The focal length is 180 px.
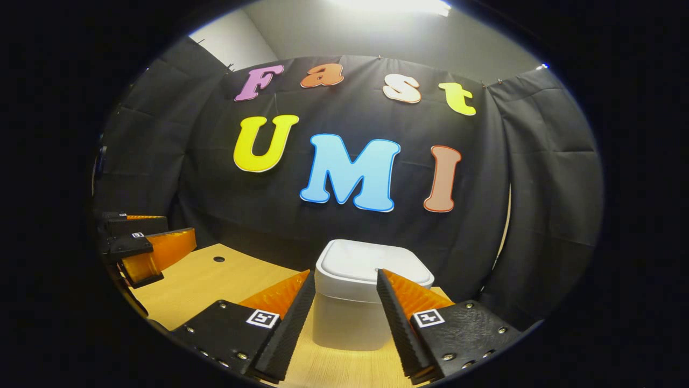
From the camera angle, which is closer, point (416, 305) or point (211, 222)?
point (416, 305)

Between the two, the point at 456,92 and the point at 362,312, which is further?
the point at 456,92

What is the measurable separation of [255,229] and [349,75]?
0.927 m

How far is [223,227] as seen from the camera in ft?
2.214

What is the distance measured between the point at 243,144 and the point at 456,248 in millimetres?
1094

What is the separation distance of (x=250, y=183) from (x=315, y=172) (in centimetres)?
30.0

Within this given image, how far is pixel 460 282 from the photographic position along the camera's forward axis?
608mm

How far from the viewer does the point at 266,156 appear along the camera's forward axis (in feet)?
2.040

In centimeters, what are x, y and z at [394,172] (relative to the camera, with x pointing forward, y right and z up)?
(60.6, 17.4, 11.4)

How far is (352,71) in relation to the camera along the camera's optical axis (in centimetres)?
62.3

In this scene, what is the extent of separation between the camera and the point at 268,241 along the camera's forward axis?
67.6cm

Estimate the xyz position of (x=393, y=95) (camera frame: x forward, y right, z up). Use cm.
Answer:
(60.9, 20.8, 53.1)

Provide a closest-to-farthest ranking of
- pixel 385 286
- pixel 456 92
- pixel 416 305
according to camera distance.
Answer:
1. pixel 416 305
2. pixel 385 286
3. pixel 456 92

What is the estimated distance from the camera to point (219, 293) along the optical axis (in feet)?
1.133

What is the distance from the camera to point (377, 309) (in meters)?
0.227

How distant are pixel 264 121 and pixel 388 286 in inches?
31.63

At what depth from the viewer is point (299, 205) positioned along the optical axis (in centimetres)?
64.1
